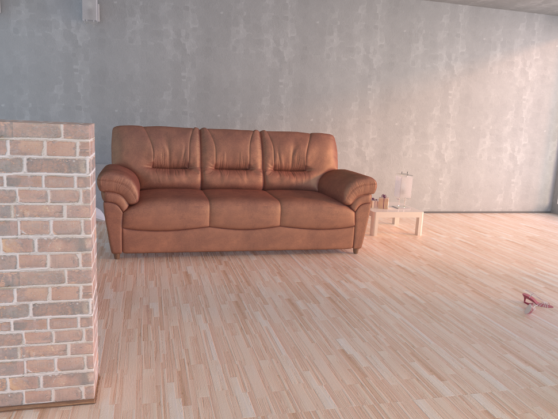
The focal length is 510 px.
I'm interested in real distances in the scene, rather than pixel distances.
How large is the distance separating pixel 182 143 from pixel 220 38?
1.51m

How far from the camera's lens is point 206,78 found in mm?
5376

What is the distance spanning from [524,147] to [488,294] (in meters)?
3.78

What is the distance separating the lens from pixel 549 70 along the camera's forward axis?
6.40m

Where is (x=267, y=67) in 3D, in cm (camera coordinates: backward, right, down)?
(-551, -13, -153)

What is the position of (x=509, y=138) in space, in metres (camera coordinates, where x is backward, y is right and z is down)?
(-6.45, 2.91, -0.90)

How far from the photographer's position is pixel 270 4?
5394mm

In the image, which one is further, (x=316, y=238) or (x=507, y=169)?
(x=507, y=169)

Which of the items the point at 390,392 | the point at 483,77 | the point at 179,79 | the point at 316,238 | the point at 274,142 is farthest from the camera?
the point at 483,77

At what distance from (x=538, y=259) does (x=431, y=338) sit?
88.4 inches

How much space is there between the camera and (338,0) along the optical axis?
5.57 meters

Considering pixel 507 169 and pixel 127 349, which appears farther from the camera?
pixel 507 169

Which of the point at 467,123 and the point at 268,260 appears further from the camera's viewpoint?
the point at 467,123

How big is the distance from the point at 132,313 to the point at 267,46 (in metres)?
3.58

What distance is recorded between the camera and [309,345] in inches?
100

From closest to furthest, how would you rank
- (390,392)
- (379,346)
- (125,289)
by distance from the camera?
(390,392)
(379,346)
(125,289)

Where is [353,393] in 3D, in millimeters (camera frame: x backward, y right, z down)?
(-2128, 310, 767)

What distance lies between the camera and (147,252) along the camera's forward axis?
151 inches

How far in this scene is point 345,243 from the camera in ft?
13.8

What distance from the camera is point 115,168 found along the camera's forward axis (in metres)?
3.94

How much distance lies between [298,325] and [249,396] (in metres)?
0.76

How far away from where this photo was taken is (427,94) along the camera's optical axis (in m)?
6.05

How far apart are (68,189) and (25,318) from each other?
0.50 metres
